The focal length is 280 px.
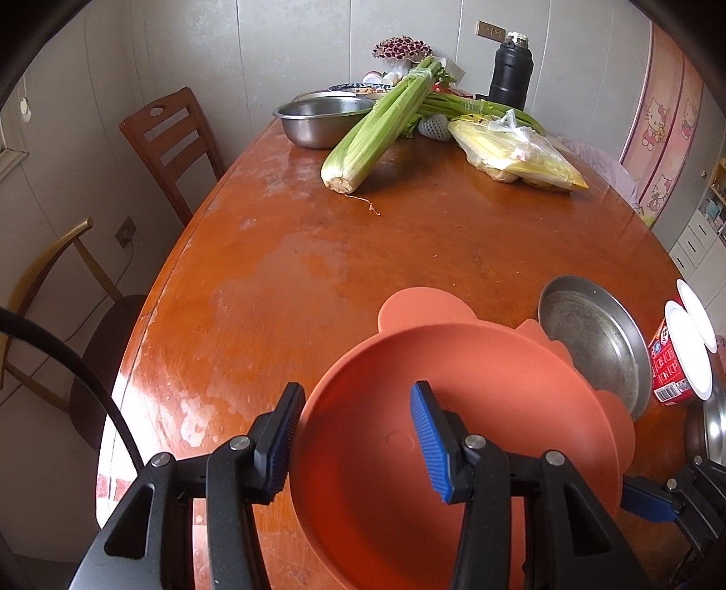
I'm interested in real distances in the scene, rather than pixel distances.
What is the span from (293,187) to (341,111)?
21.9 cm

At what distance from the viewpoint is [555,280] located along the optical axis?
0.19 m

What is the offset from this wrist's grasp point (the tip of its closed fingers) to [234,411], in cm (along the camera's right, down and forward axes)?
(-7.6, 2.3, 2.1)

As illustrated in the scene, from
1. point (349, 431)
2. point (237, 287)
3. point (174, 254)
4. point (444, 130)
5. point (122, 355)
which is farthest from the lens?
point (122, 355)

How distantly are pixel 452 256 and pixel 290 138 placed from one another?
314 millimetres

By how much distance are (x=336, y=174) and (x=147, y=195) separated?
1.08 m

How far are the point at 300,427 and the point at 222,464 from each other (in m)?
0.04

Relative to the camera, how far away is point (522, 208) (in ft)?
0.94

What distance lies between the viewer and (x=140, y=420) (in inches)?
5.54

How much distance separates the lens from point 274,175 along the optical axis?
319 mm

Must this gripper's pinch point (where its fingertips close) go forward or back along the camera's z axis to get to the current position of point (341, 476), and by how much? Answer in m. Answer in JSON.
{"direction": "back", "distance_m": 0.031}

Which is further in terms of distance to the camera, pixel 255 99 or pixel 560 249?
pixel 255 99

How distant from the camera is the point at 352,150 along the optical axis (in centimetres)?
25.6

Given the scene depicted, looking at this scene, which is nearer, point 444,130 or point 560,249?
point 560,249

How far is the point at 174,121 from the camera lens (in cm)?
66.5

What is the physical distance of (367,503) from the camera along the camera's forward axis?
97 millimetres

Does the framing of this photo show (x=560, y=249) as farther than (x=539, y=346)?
Yes

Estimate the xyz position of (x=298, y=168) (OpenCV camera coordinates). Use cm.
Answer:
(-8.2, -20.0, 32.9)

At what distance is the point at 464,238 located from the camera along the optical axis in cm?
24.4

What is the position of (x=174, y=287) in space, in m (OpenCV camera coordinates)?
(-0.167, -0.027, 0.210)

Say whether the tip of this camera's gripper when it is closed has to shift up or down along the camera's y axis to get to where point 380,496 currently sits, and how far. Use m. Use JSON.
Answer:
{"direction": "down", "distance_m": 0.041}

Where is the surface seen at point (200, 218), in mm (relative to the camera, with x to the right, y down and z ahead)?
(-184, -114, 270)

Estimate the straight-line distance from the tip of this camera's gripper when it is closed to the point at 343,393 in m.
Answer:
0.02

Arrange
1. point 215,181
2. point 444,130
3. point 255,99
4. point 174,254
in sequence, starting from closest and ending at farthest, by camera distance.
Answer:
point 174,254 → point 444,130 → point 255,99 → point 215,181

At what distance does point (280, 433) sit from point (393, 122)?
1.056 ft

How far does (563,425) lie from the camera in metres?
0.11

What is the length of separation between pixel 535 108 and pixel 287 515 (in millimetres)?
1449
